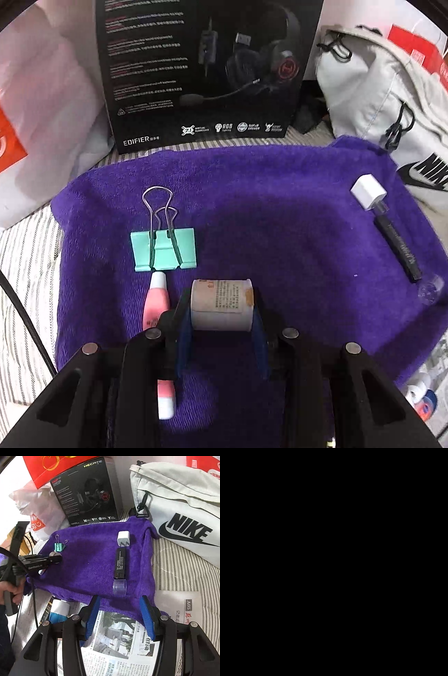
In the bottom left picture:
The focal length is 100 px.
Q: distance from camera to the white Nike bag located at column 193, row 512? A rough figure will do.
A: 126 mm
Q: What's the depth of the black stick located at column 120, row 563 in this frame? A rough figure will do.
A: 203 mm
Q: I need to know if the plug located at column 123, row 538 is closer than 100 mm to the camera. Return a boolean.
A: False
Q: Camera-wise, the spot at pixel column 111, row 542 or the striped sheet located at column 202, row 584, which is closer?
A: The striped sheet located at column 202, row 584
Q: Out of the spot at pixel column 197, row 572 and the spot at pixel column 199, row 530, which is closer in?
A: The spot at pixel column 199, row 530
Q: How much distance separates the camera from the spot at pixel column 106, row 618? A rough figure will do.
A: 162 mm
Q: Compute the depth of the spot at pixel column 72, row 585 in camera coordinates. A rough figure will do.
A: 215 mm
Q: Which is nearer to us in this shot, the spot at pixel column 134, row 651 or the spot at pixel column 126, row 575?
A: The spot at pixel column 134, row 651
